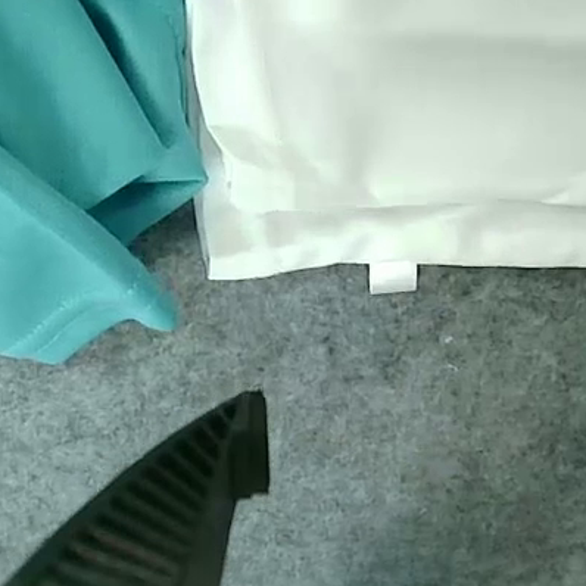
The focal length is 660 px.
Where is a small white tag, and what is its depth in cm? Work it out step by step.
Position in the image: (389, 277)
Edges: (370, 278), (417, 278)
Span in the image = 417 - 370 = 47 px
True span ~ 1.4 cm
Depth = focal length * true span / span in the image = 660 * 1.4 / 47 = 19.7 cm
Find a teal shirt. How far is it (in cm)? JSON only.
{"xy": [16, 140], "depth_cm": 13.2}
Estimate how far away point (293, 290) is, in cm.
19.9
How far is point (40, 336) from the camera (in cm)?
17.7
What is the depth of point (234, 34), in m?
0.16
